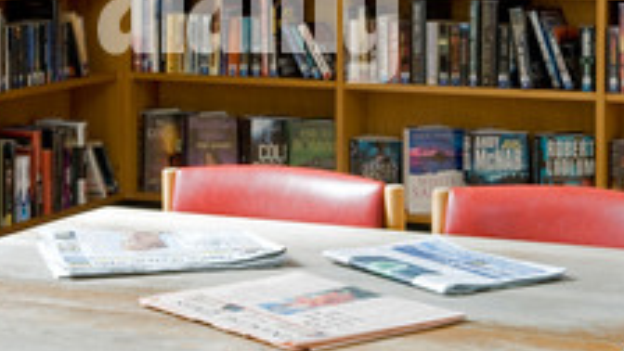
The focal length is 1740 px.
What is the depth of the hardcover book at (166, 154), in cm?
569.5
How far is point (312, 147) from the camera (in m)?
5.477
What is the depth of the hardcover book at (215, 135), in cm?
561.3
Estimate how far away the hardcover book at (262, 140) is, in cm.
553.5
